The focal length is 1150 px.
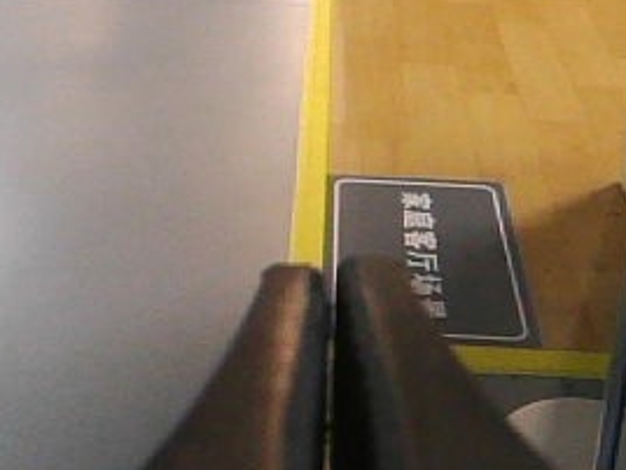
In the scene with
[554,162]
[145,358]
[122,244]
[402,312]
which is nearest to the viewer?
[402,312]

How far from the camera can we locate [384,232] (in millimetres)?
1912

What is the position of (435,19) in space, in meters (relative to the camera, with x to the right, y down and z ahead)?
(0.292, -0.509, 2.706)

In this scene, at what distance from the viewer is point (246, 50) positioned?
2513mm

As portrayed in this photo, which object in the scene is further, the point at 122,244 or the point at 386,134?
the point at 386,134

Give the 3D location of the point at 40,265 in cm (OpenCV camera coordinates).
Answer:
(-42.0, 4.5, 181.7)

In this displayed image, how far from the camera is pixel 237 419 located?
89mm

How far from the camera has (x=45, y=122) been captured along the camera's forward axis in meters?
2.212

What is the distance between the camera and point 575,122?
2.272m

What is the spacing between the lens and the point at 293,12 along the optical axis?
8.885 ft

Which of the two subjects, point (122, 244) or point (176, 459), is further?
point (122, 244)

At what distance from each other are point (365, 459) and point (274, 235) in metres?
1.801

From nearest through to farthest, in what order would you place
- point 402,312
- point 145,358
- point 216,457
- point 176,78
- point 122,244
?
point 216,457, point 402,312, point 145,358, point 122,244, point 176,78

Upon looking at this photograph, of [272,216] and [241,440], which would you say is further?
[272,216]

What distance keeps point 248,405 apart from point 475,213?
1901 millimetres

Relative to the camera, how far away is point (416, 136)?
86.50 inches

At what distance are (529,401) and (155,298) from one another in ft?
1.845

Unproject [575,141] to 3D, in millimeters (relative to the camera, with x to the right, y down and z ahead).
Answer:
(503, -178, 2203)

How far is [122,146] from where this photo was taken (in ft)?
7.005

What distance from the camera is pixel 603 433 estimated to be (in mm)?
1350

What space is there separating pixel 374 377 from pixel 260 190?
1921 mm

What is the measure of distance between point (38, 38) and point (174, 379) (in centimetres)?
120.7

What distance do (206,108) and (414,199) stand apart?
508 mm
